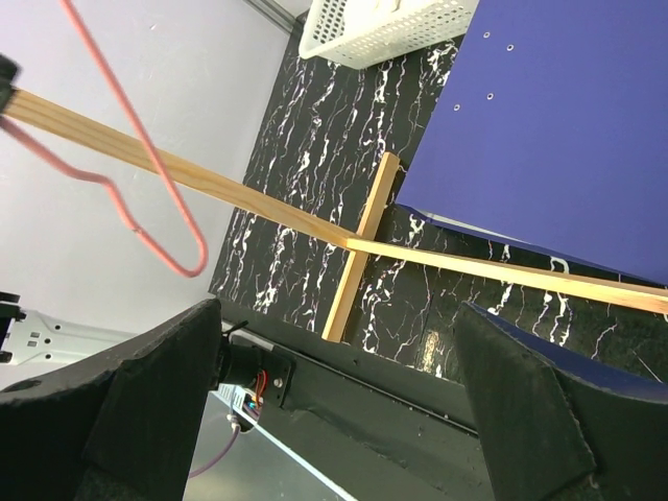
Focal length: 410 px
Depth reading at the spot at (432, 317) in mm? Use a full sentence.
The camera sees the spot at (432, 317) at a depth of 466 millimetres.
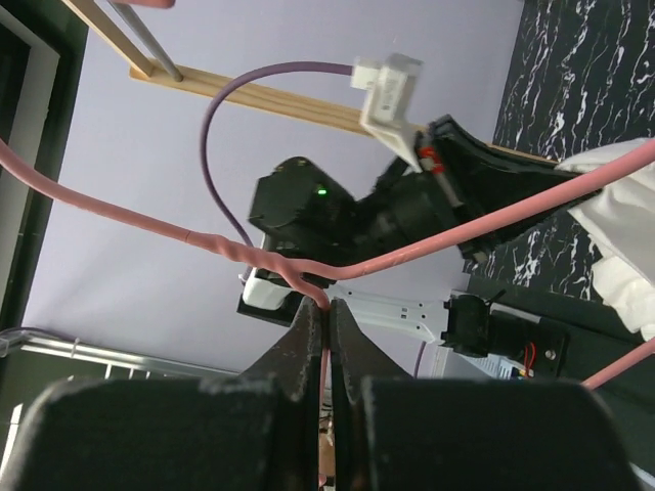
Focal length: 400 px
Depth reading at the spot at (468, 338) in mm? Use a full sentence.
The camera sees the spot at (468, 338) at a depth of 601 millimetres.
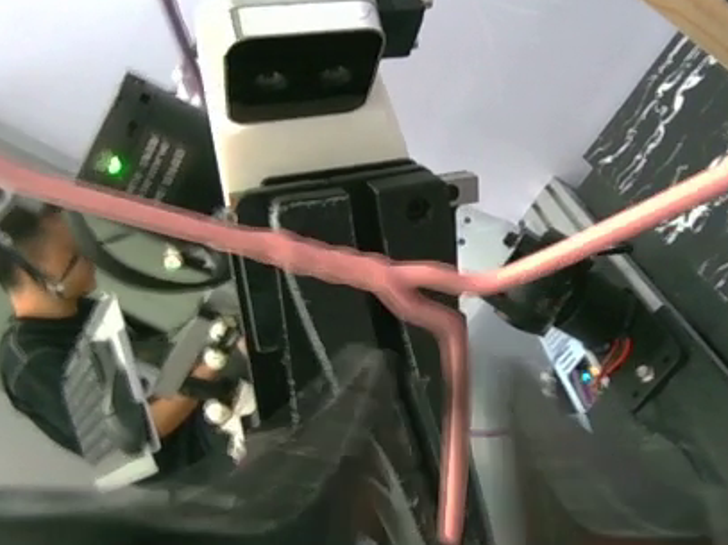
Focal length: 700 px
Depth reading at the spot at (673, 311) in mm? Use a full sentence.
The camera sees the spot at (673, 311) at a depth of 591 millimetres.
